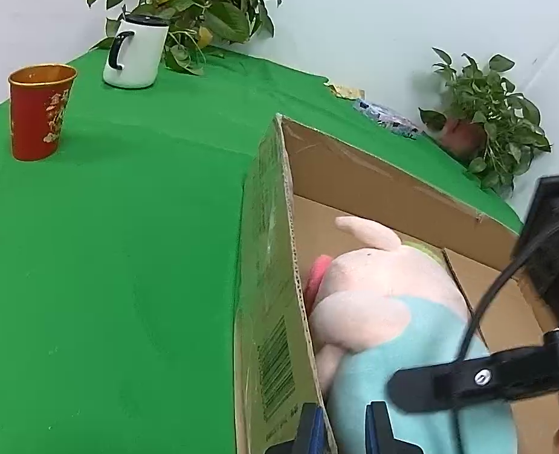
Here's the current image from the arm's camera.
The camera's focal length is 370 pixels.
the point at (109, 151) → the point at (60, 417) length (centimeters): 32.0
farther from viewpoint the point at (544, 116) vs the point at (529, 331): point at (544, 116)
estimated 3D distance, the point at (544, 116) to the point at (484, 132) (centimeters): 26.8
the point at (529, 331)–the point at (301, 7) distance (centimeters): 109.4
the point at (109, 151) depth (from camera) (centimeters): 41.6
